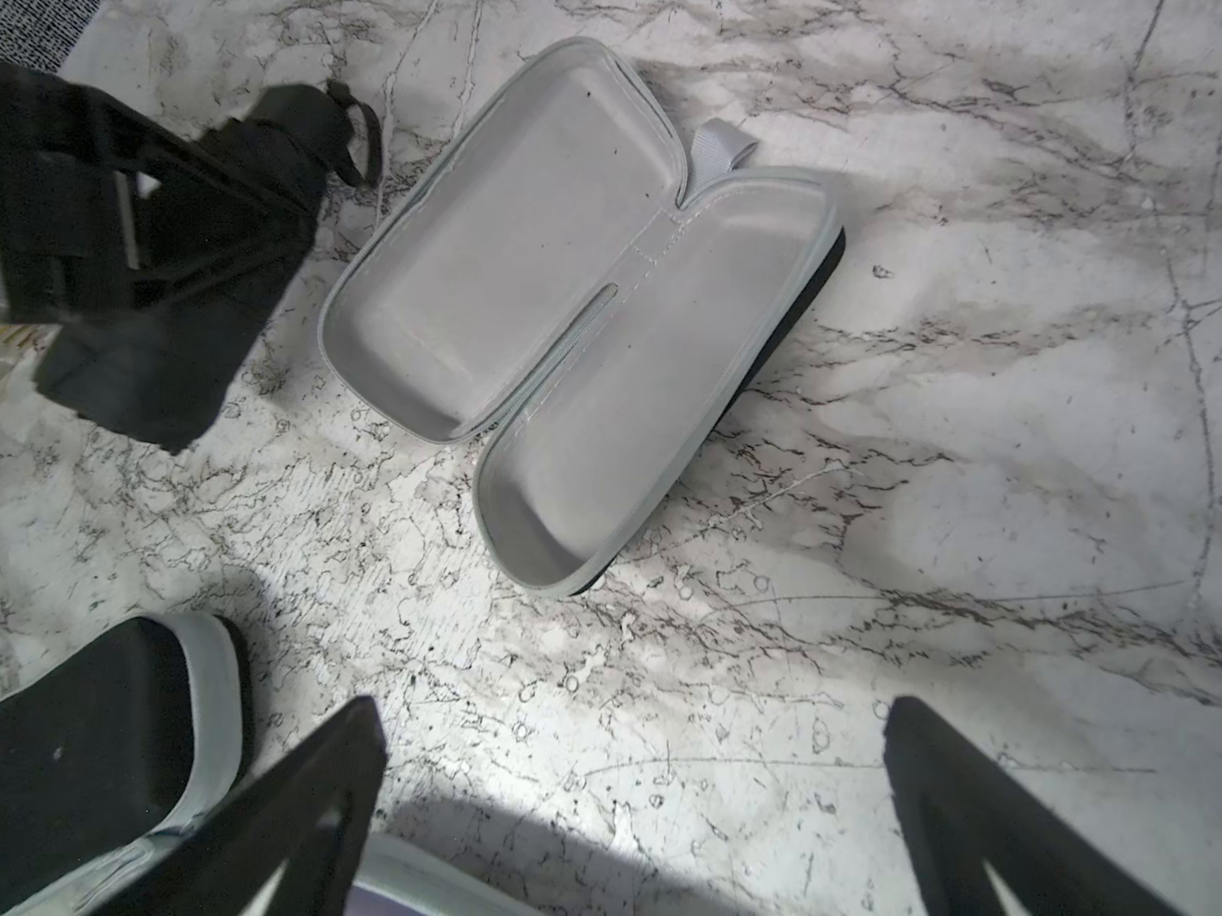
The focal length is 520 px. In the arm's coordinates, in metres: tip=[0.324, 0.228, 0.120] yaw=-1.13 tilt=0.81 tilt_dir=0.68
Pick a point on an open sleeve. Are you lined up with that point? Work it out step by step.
Open sleeve: pixel (558, 305)
Spot straight below the gripper: (710, 675)
Error right in the picture ≈ -0.064 m
Error up in the picture ≈ 0.148 m
Picture right, in the arm's axes = (cos(yaw), sin(yaw)) = (cos(-1.13), sin(-1.13)) = (0.427, -0.904)
Picture up, in the arm's axes = (-sin(yaw), cos(yaw)) = (0.904, 0.427)
Move = error right × picture right + error up × picture up = -0.064 × (0.427, -0.904) + 0.148 × (0.904, 0.427) = (0.106, 0.121) m
Goal = tip + move = (0.324, 0.228) + (0.106, 0.121) = (0.430, 0.349) m
Distance to move = √(0.106² + 0.121²) = 0.161 m
Lined up (within 0.02 m)? 0.161 ≥ 0.02, so no
